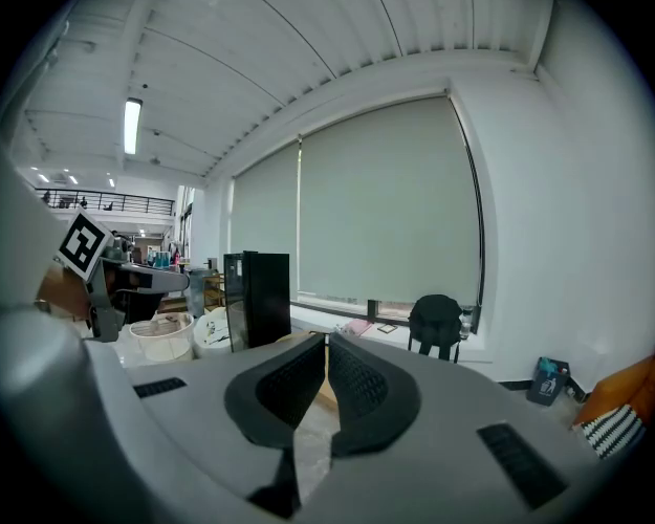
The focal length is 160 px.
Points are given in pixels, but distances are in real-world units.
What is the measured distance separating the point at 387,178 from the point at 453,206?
594 mm

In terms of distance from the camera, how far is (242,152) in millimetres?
2150

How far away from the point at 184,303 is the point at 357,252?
3381mm

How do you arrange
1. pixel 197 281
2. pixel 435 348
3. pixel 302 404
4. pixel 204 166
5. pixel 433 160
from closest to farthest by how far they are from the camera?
pixel 302 404, pixel 435 348, pixel 433 160, pixel 197 281, pixel 204 166

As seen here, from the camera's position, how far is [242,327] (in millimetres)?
993

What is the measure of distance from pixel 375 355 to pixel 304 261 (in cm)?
167.0

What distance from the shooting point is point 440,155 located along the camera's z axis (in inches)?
39.14

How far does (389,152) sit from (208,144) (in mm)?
2904

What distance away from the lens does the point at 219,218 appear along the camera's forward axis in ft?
9.093

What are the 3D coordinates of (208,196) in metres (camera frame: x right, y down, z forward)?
(-2.868, -1.561, 3.118)

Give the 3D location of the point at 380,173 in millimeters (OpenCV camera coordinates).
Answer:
(475, -788, 1262)

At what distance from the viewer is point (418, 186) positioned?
1.115 metres

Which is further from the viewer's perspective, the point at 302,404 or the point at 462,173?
the point at 462,173

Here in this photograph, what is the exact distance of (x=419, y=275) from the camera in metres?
1.152

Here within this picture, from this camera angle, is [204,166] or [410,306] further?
[204,166]

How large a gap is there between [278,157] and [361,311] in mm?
2287

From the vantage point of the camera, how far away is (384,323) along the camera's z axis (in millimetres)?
1351

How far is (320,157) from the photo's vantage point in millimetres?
1586

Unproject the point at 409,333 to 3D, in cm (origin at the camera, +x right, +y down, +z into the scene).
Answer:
(65.2, 57.7, 112.8)

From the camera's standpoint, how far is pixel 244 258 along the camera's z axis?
0.948m

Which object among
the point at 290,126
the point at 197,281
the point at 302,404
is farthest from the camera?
the point at 197,281

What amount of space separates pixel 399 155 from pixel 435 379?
5.235 feet

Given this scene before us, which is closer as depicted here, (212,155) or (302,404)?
(302,404)
